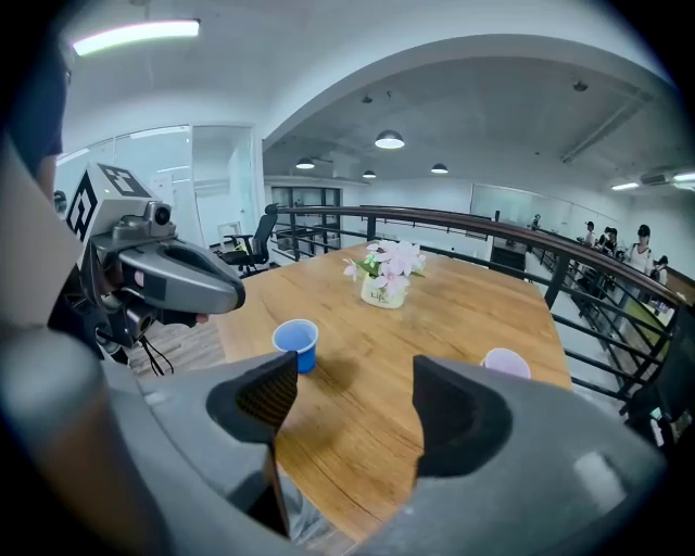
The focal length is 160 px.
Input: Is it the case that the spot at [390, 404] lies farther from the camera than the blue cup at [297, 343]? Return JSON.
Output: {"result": false}
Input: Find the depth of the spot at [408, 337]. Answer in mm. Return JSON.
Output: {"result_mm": 345}
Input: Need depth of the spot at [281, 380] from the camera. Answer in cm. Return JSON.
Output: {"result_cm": 6.6}
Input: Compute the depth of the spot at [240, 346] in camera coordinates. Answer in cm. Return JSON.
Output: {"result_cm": 30.4}
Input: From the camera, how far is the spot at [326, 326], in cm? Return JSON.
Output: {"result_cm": 37.8}
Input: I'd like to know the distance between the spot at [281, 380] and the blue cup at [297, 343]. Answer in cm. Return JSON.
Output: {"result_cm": 23.7}
